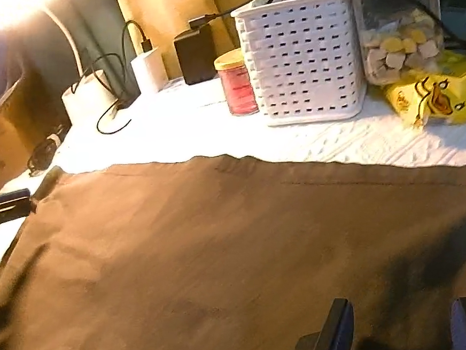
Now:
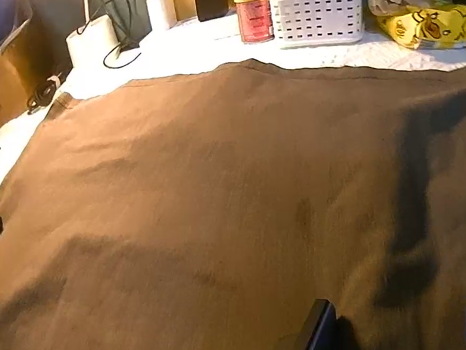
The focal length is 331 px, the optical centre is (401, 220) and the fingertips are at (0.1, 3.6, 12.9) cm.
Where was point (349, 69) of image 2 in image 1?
[337, 168]
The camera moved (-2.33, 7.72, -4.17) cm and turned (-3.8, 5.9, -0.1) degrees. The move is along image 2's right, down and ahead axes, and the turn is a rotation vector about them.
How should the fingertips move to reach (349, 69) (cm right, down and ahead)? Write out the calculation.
Same point in image 1: (337, 168)
Lens distortion: too large to triangulate
Estimated depth ~ 25.4 cm
Right of the camera ~ -4.3 cm
Down from the camera ~ -12.6 cm
Offset = (right, down, depth) - fingertips = (-4.3, -12.6, 25.4) - (0.1, 3.6, 12.9) = (-4.4, -16.2, 12.5) cm
Between the fingers? no
